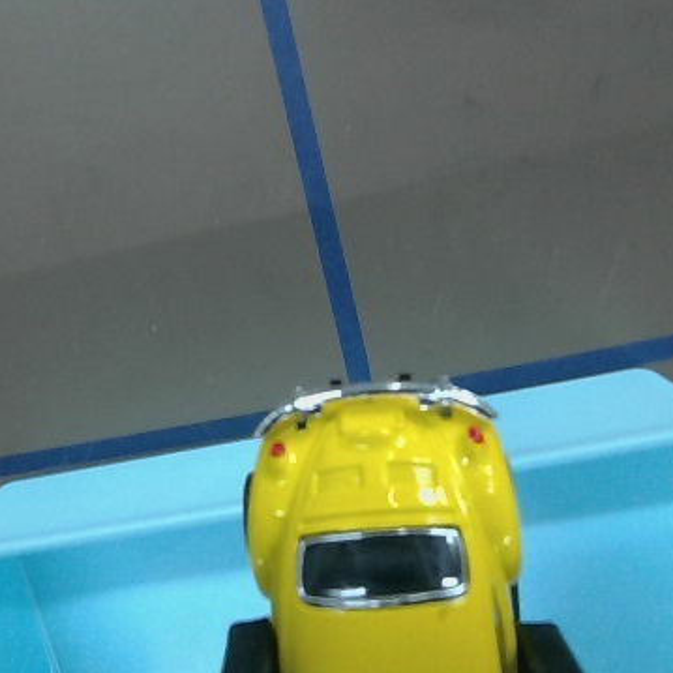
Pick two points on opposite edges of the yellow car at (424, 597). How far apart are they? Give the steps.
Real size: about 4.1 cm
Edge pixels: (272, 607), (511, 592)
Size in pixels = sqrt((511 - 272)^2 + (607 - 592)^2) = 239 px
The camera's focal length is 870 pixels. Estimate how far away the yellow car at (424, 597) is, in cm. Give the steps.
Depth = focal length * real size / size in pixels = 870 * 4.1 / 239 = 14.9 cm
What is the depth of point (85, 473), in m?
0.387
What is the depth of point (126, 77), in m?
0.353
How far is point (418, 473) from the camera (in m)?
0.148
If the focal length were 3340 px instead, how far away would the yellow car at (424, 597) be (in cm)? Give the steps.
Depth = focal length * real size / size in pixels = 3340 * 4.1 / 239 = 57.3 cm
